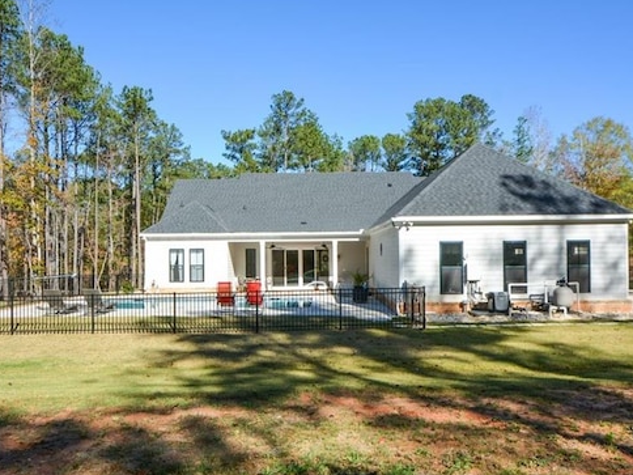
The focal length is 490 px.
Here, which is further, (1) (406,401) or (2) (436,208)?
(2) (436,208)

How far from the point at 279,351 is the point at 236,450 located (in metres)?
6.73

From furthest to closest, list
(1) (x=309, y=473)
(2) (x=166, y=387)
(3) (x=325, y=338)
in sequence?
(3) (x=325, y=338) > (2) (x=166, y=387) > (1) (x=309, y=473)

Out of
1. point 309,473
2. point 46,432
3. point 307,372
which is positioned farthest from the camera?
point 307,372

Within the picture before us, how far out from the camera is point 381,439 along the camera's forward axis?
17.0 ft

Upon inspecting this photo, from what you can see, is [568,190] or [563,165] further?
[563,165]

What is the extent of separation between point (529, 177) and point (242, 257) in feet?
50.6

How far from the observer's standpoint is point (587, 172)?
116ft

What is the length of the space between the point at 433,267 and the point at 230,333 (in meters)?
7.41

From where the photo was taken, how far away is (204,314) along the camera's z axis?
56.0 feet

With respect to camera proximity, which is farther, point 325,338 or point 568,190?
point 568,190

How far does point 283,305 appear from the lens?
19690 mm

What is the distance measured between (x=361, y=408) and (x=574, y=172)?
3564 centimetres

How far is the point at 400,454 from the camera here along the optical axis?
15.8 ft

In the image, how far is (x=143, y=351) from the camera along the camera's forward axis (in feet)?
38.2

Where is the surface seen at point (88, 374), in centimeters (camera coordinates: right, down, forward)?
(-430, 259, 928)

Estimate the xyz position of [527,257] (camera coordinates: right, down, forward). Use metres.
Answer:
(7.43, 0.69, 17.20)

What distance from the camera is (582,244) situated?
56.2 feet

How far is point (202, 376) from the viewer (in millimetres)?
9124

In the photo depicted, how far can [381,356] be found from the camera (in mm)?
10808

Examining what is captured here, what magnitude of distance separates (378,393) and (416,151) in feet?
152

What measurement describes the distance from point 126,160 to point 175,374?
34264mm

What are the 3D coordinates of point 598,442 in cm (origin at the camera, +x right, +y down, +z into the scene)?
(290, 211, 503)
